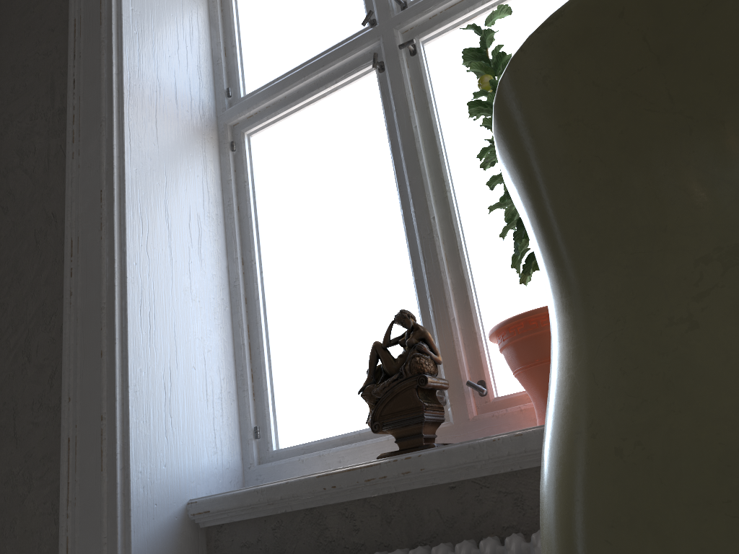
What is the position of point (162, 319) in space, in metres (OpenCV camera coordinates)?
(-0.62, 0.11, 1.68)

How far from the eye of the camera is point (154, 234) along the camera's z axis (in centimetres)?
175

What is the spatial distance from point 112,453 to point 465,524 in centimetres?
82

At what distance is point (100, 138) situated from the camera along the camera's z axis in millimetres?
1766

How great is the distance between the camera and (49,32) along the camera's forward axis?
2.12 m

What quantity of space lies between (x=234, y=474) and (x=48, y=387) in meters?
0.54

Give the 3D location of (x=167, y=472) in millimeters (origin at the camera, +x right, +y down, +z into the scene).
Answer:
(-558, 474, 1551)

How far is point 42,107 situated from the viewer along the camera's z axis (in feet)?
6.67

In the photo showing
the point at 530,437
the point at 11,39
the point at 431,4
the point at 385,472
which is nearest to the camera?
the point at 530,437

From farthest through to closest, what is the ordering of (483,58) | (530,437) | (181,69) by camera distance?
(181,69) > (483,58) > (530,437)

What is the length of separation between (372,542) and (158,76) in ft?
4.90

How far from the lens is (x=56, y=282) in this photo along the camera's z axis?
1.78 metres

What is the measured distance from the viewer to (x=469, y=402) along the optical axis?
58.3 inches

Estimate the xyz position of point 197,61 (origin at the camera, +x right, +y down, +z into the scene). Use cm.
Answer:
(-67, -73, 216)

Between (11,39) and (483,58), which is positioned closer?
(483,58)

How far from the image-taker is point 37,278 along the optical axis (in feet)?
6.02

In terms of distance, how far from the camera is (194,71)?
2.13 metres

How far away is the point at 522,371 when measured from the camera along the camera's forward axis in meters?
1.24

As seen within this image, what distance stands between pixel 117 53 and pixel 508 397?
4.84ft

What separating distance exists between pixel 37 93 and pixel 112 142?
55cm

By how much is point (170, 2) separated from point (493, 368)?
1.62 metres

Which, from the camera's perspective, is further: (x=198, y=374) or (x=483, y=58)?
(x=198, y=374)

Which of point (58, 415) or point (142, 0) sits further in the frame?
point (142, 0)
